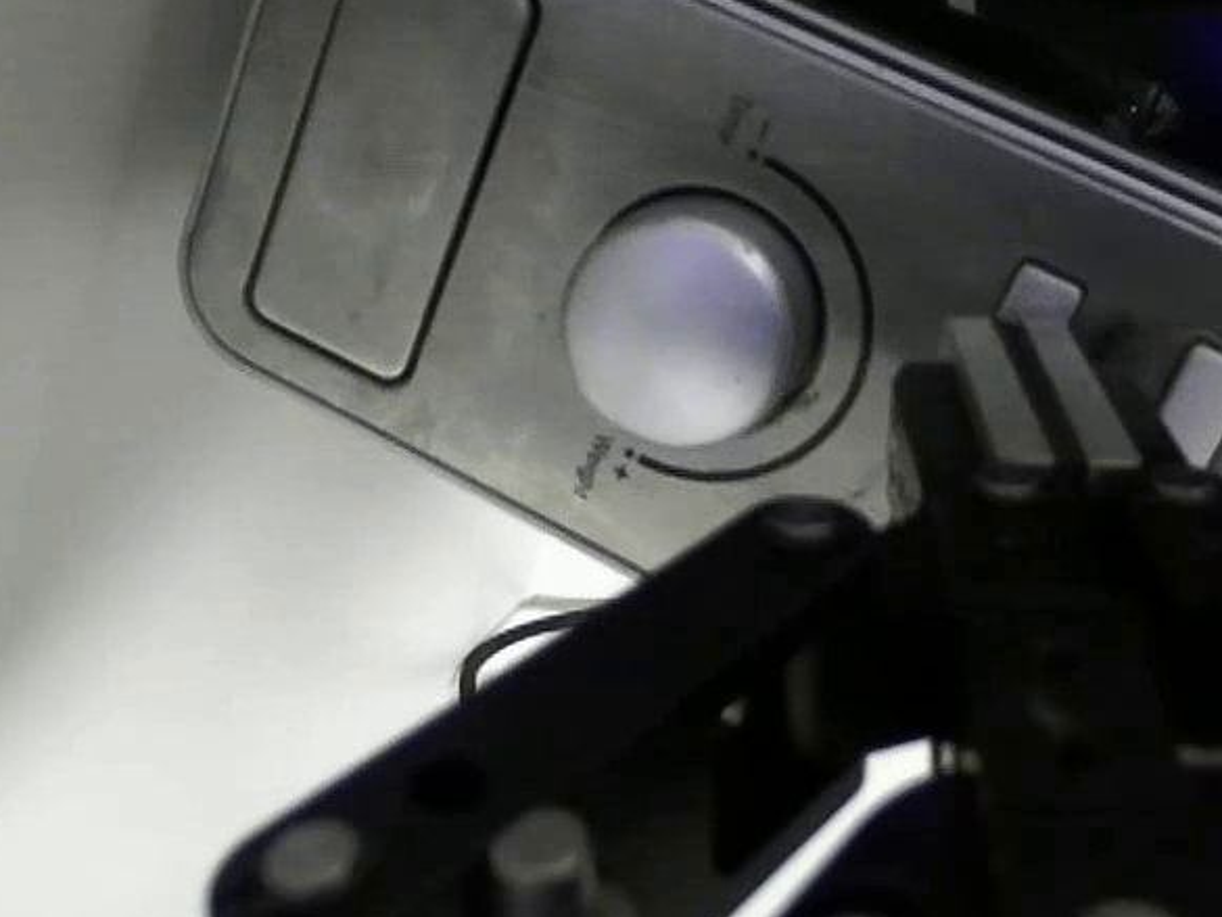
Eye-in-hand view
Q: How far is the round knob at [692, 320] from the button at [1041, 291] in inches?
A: ~1.7 inches.
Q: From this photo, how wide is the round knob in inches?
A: ~1.3 inches.
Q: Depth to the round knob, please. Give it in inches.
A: ~7.4 inches.
